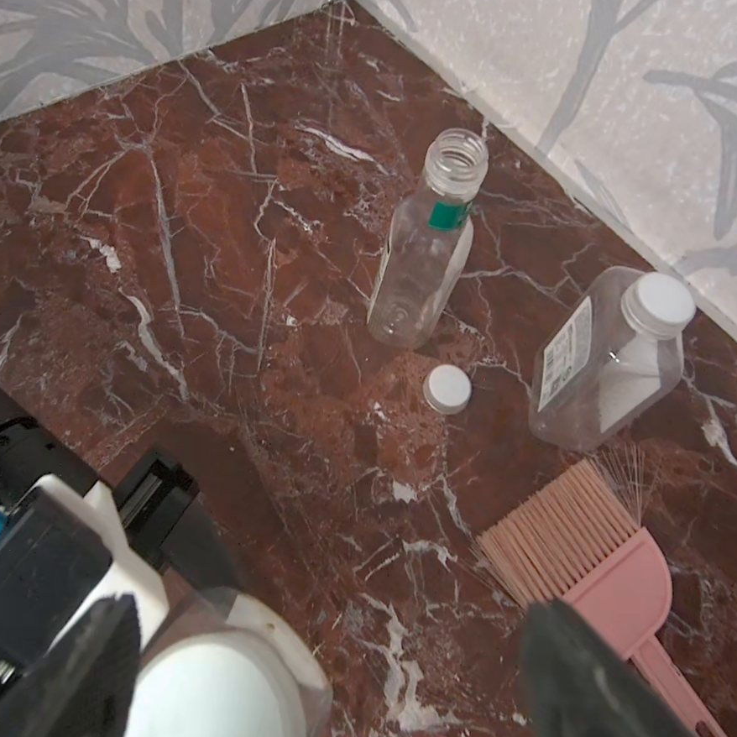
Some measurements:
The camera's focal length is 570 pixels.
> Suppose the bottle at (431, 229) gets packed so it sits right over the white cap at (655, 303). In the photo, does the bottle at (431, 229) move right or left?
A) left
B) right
B)
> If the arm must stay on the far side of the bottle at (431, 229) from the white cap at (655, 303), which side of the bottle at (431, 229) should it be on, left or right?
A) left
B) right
A)
